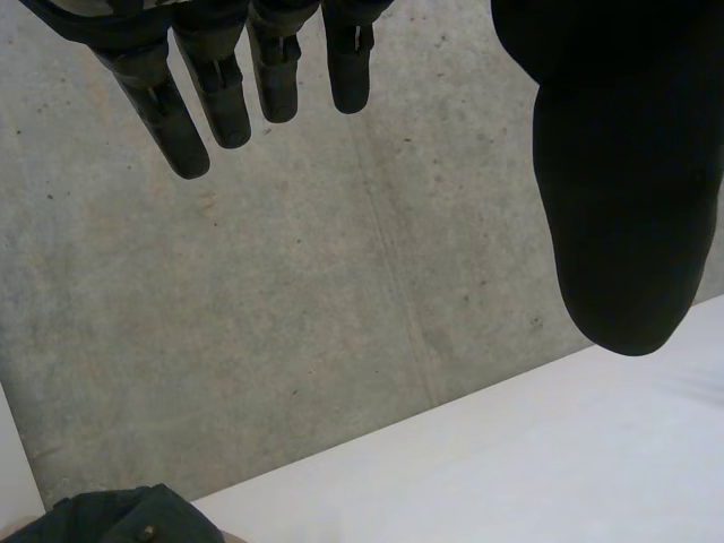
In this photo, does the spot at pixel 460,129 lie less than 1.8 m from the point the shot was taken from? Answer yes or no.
Yes
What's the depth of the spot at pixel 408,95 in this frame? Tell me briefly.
Seen from the camera, the spot at pixel 408,95 lies at a depth of 0.714 m.
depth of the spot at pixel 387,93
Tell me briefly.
The camera sees the spot at pixel 387,93 at a depth of 0.706 m.
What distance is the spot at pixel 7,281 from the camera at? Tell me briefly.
The spot at pixel 7,281 sits 0.591 m from the camera.
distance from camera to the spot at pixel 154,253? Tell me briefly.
In this image, the depth of the spot at pixel 154,253 is roughly 0.631 m.
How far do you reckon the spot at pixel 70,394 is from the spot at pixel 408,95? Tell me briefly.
From the spot at pixel 70,394 to the spot at pixel 408,95 it is 0.668 m.
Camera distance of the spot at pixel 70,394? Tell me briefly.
Seen from the camera, the spot at pixel 70,394 lies at a depth of 0.608 m.
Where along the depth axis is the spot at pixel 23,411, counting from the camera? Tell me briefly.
In this image, the depth of the spot at pixel 23,411 is roughly 0.596 m.
